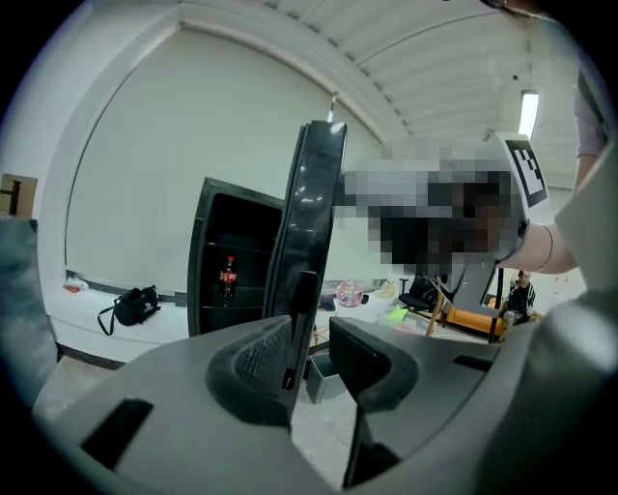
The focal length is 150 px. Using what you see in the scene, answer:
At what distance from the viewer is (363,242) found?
64.32 inches

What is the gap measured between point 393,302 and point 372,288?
39.5cm

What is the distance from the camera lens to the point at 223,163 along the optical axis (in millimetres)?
757

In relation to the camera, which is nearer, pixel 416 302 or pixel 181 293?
pixel 181 293

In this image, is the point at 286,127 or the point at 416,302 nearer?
the point at 286,127

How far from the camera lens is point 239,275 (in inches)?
25.43

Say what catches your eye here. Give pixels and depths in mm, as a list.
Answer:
- red-labelled dark cola bottle [229, 278]: 491 mm

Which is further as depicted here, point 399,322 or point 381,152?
point 381,152

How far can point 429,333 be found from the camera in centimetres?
65.2

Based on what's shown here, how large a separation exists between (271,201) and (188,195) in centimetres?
66.3

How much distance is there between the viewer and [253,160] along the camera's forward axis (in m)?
0.861

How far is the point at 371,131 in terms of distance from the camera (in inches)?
61.25

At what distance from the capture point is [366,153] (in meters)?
1.525

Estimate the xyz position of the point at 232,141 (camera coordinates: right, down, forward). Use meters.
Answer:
(-0.505, -0.664, 0.759)

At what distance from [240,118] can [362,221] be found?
1.474 meters

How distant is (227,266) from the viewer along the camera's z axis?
502 millimetres

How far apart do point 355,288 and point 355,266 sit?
31.6 cm

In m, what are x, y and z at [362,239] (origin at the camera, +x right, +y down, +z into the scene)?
(0.595, -0.060, 1.614)
